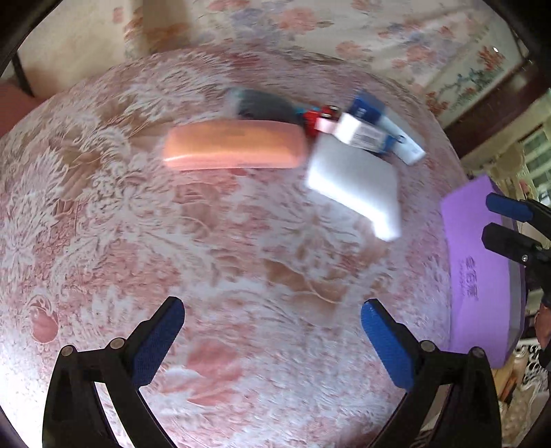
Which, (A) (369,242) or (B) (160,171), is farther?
(A) (369,242)

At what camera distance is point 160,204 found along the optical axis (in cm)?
19.2

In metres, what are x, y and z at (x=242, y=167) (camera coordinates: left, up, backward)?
(0.031, 0.072, -0.207)

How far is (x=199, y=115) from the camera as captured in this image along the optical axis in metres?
0.228

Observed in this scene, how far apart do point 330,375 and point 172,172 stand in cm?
27.4

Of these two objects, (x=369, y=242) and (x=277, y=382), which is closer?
(x=277, y=382)

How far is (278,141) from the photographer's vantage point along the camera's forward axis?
19.4cm

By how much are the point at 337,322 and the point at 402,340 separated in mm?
140

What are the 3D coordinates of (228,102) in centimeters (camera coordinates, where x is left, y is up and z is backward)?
(6.0, 18.3, -24.2)

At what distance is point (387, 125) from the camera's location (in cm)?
25.7

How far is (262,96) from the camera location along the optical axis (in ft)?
0.737

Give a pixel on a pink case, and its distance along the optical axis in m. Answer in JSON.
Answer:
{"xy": [234, 145], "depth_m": 0.189}

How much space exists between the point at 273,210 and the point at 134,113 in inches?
9.47

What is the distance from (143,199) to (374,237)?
26.3cm

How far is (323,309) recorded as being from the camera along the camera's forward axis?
0.199 metres

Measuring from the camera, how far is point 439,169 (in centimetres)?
32.9

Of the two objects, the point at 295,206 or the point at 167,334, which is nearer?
the point at 167,334

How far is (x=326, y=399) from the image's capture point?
176 mm
